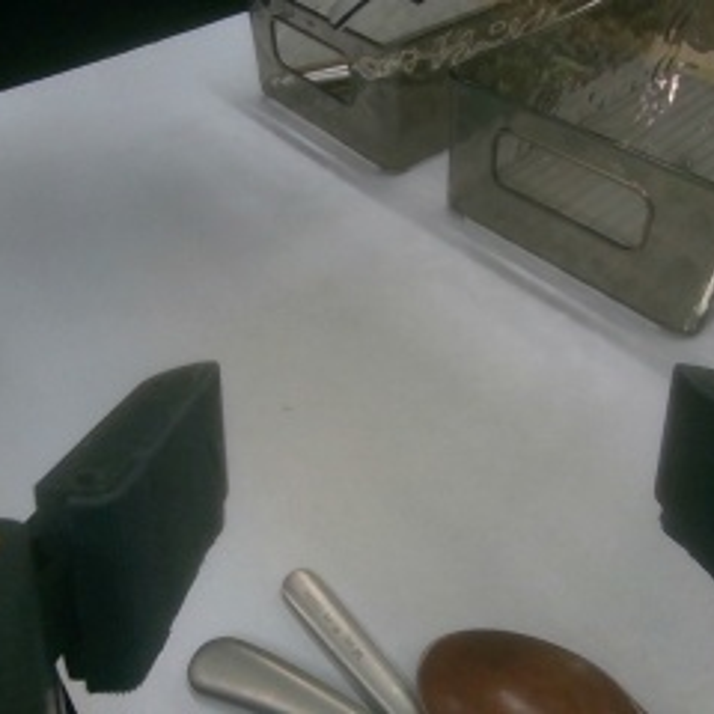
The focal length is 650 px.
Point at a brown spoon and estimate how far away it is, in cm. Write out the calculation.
Pixel: (492, 670)
Opposite edges: (420, 672), (605, 672)
Size in pixels = 605 - 420 = 185 px
True size ≈ 5.4 cm
Distance = focal length * true size / size in pixels = 650 * 5.4 / 185 = 19.0 cm
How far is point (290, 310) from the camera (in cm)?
31.4
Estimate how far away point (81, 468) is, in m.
0.069
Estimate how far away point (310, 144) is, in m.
0.414
